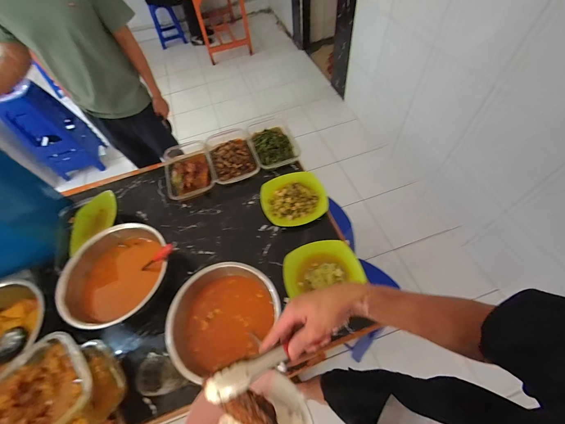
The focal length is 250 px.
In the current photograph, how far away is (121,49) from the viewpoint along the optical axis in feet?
3.711

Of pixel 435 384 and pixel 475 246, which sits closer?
pixel 435 384

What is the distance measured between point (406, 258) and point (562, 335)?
4.548ft

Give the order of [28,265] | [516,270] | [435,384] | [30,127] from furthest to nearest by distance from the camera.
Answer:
[30,127] > [516,270] > [28,265] > [435,384]

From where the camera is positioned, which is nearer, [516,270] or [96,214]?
[96,214]

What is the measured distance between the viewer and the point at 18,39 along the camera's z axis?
995mm

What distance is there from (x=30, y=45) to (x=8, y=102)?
1.040m

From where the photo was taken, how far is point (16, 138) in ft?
5.983

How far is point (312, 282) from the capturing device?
2.371 feet

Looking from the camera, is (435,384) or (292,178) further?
(292,178)

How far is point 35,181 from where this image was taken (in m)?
0.877

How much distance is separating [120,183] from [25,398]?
0.782m

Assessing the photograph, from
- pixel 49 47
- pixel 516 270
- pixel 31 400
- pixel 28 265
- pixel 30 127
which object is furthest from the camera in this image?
pixel 30 127

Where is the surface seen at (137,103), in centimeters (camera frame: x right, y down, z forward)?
(-72.7, -54.4, 125.4)

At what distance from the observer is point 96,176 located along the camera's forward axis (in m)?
2.339

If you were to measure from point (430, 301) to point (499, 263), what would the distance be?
4.664 ft

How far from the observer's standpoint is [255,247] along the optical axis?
2.734 feet

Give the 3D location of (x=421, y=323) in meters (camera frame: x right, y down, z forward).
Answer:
(0.200, 0.161, 0.359)

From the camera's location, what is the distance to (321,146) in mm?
2370

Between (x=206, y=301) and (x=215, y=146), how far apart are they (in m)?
0.682

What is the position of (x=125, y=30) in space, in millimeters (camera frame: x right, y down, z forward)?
(-686, -790, 1089)

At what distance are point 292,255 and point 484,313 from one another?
0.495 m

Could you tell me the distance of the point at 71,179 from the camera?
7.386 feet
